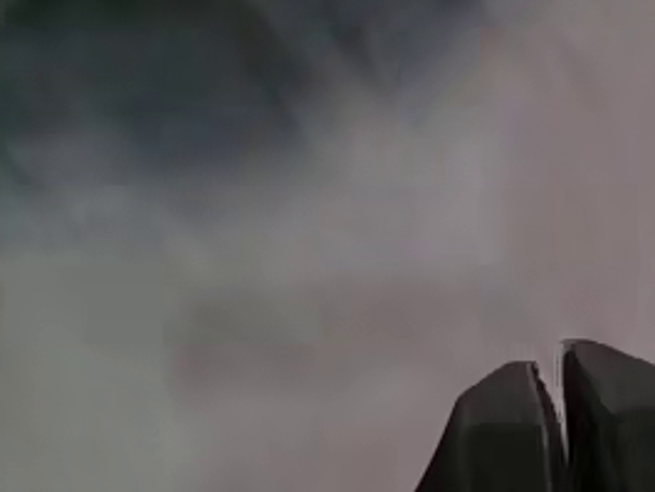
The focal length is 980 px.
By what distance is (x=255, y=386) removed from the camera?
15.2 cm

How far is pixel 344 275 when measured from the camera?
15.6 cm

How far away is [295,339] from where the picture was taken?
0.154 m

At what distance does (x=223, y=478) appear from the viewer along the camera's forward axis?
14.8 centimetres

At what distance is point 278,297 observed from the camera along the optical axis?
0.508ft

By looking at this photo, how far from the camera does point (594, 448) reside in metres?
0.075

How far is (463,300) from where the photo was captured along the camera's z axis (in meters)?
0.159

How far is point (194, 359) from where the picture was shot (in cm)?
15.2
